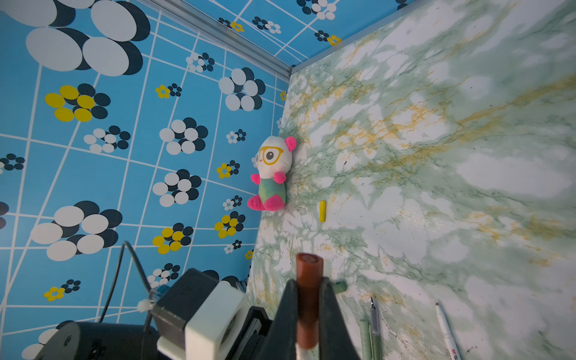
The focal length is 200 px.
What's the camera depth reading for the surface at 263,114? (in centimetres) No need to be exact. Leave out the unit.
70
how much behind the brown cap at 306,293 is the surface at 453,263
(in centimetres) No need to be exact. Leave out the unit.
15
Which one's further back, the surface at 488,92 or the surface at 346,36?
surface at 346,36
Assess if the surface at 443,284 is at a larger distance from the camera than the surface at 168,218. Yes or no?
No
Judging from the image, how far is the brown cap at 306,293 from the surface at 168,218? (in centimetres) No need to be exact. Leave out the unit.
63
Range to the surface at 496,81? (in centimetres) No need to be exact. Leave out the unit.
23
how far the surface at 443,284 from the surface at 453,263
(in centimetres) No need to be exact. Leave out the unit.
3
